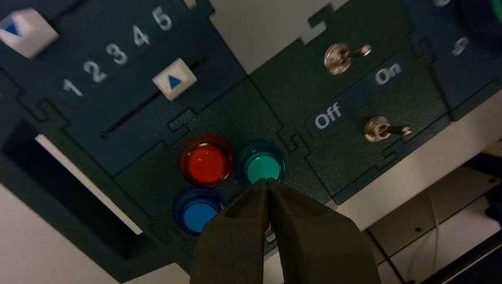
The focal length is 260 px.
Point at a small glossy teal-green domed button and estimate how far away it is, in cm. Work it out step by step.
Pixel: (264, 168)
Endpoints: (247, 171), (279, 165)
Span in pixels = √((279 - 247)² + (171 - 165)²) = 33 px
True span ≈ 2.0 cm
Depth = focal length · true span / span in pixels = 260 · 2.0 / 33 = 15.8 cm
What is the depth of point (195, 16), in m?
0.135
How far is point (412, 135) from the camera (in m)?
0.173
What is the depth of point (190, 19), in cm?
13.5
